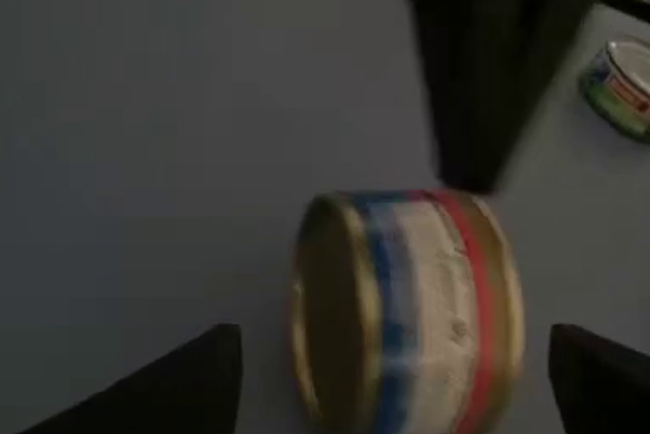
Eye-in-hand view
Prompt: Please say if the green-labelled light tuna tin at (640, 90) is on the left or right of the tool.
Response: Right, I think.

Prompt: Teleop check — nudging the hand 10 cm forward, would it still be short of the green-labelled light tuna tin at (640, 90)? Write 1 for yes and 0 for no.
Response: 1

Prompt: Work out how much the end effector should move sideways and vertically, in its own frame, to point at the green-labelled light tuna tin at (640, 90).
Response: Go 19.3 cm to the right and 2.8 cm up.

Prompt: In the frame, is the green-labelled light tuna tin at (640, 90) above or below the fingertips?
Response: The green-labelled light tuna tin at (640, 90) appears above the fingertips in the frame.

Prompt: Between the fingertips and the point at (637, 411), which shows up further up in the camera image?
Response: The fingertips are further up in the camera image.

